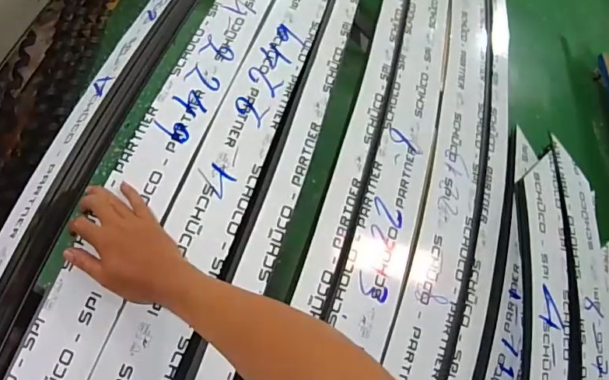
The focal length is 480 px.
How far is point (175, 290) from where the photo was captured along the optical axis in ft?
1.55

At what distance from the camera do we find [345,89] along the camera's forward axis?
80.1 cm

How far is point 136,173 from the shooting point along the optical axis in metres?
0.61

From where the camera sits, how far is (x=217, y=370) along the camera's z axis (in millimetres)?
534

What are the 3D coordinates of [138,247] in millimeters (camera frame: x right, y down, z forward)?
(-184, 63, 507)

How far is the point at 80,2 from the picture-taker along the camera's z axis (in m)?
1.57

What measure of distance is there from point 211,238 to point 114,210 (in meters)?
0.13

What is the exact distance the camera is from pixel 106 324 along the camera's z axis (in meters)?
0.52

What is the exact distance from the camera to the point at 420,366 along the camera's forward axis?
2.016 ft

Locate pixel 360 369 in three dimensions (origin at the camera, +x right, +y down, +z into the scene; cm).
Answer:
(4.5, 12.9, 33.3)

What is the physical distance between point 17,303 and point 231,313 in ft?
0.98

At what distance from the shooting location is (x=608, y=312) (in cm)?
76.6

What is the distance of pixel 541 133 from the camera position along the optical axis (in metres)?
2.62

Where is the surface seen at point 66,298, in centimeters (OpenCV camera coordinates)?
(-28.2, 13.0, 51.2)
